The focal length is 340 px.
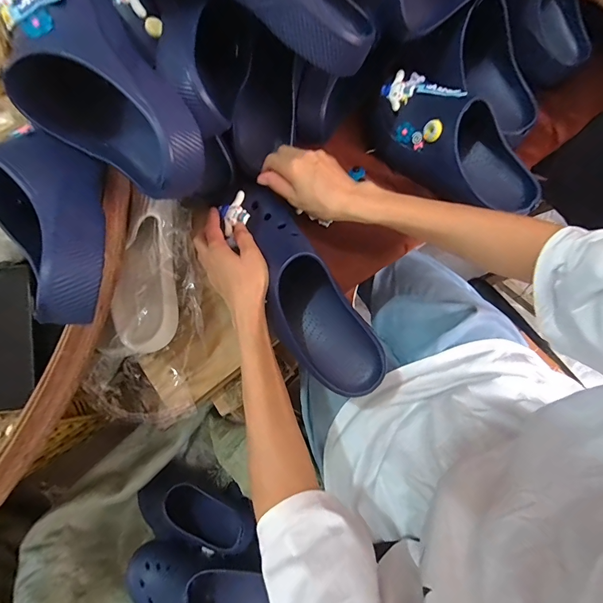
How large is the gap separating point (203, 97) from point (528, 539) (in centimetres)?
44.8

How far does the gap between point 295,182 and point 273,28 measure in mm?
144

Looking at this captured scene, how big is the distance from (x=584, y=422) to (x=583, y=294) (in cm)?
10.9

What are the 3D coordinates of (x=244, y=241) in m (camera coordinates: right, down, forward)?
(-0.066, -0.069, 0.399)

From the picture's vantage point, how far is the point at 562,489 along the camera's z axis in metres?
0.262

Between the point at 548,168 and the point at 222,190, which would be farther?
the point at 548,168

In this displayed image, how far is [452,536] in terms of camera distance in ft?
0.907

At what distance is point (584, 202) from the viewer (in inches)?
21.20

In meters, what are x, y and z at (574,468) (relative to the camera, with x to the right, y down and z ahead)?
(0.214, 0.131, 0.269)

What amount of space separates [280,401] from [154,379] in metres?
0.200

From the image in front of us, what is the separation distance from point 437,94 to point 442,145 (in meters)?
0.080

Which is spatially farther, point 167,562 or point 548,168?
point 167,562

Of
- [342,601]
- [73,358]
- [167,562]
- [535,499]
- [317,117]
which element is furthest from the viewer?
[167,562]

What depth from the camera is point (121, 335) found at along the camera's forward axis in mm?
421

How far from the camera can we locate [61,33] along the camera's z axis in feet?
0.942

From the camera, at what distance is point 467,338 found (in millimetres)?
533

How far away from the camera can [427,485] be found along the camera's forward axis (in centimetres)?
39.8

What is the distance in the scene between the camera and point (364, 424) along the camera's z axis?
0.496 meters

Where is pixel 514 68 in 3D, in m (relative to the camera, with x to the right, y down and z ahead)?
(0.297, -0.325, 0.480)

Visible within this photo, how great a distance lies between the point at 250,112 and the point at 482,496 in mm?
525

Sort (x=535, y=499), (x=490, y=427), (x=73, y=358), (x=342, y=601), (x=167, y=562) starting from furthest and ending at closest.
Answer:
(x=167, y=562), (x=490, y=427), (x=73, y=358), (x=535, y=499), (x=342, y=601)

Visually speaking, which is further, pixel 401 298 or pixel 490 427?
pixel 401 298

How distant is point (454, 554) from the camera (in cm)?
26.3
